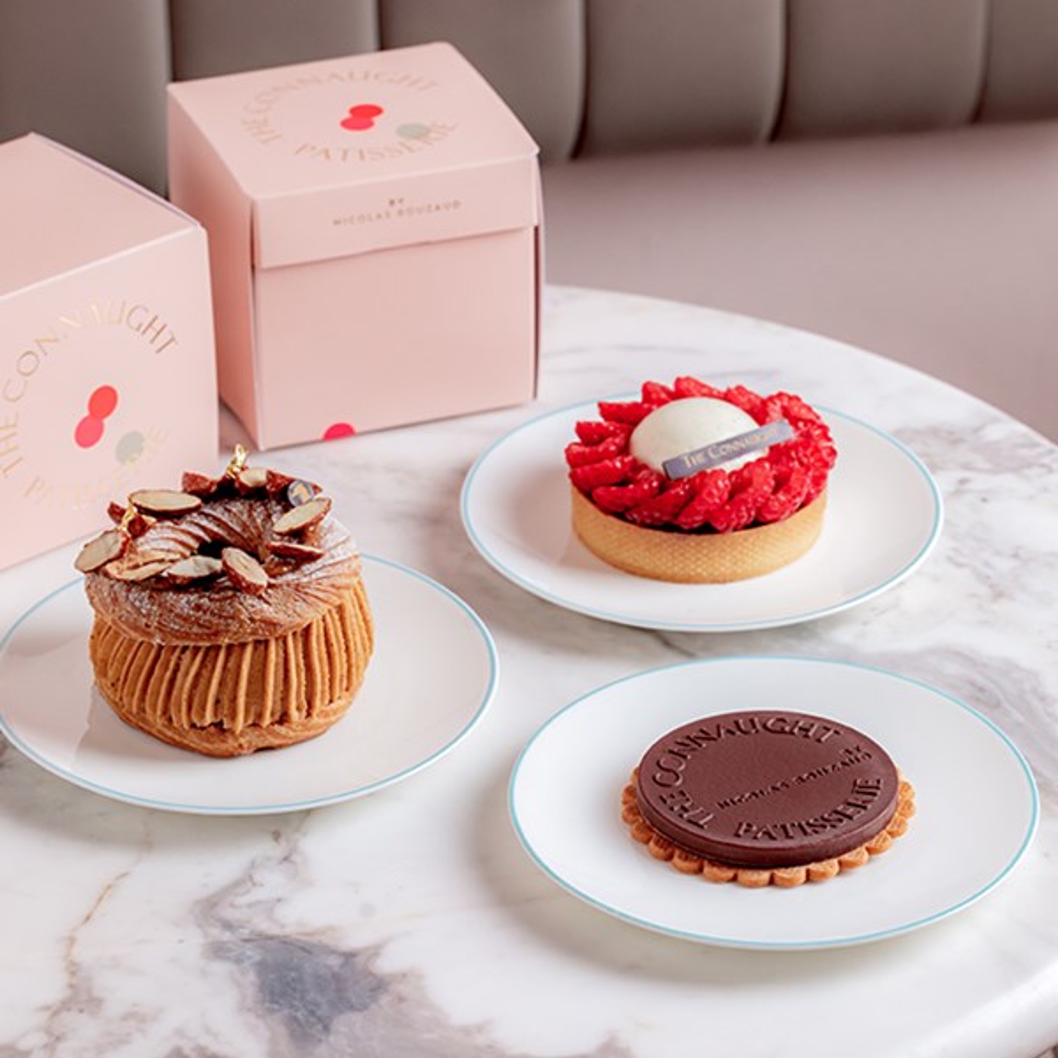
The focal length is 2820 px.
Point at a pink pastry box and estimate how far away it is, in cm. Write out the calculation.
Pixel: (364, 238)
Edge pixels: (293, 66), (431, 418)
Span in pixels = √((431 − 293)² + (418 − 66)²) = 378 px
Physical span ≈ 14.0 cm
Depth = focal length × physical span / span in pixels = 2820 × 14.0 / 378 = 104.4 cm
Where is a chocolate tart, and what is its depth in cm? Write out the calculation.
Pixel: (767, 796)
Edge pixels: (626, 796), (912, 799)
Span in pixels = √((912 − 626)² + (799 − 796)²) = 286 px
Physical span ≈ 8.3 cm
Depth = focal length × physical span / span in pixels = 2820 × 8.3 / 286 = 81.8 cm
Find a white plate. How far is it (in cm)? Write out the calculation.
Pixel: (801, 917)
Edge pixels: (510, 796), (1034, 812)
Span in pixels = √((1034 − 510)² + (812 − 796)²) = 524 px
Physical span ≈ 15.5 cm
Depth = focal length × physical span / span in pixels = 2820 × 15.5 / 524 = 83.4 cm
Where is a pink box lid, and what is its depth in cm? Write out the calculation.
Pixel: (367, 152)
Edge pixels: (173, 103), (533, 163)
Span in pixels = √((533 − 173)² + (163 − 103)²) = 365 px
Physical span ≈ 13.4 cm
Depth = focal length × physical span / span in pixels = 2820 × 13.4 / 365 = 103.5 cm
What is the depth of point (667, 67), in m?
1.405
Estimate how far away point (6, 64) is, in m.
1.318
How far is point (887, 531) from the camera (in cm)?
99.0
